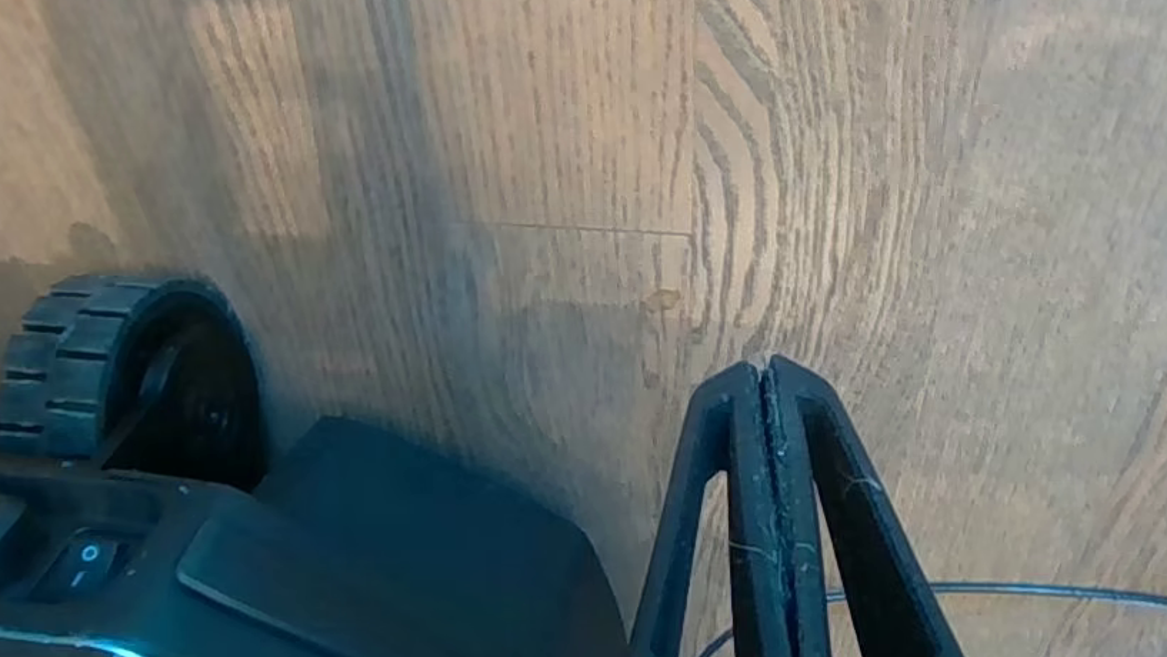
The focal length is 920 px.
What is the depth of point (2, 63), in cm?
43.4
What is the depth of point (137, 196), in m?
0.476
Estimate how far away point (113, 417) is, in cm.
41.8
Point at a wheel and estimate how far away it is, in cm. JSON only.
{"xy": [129, 390], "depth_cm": 42.8}
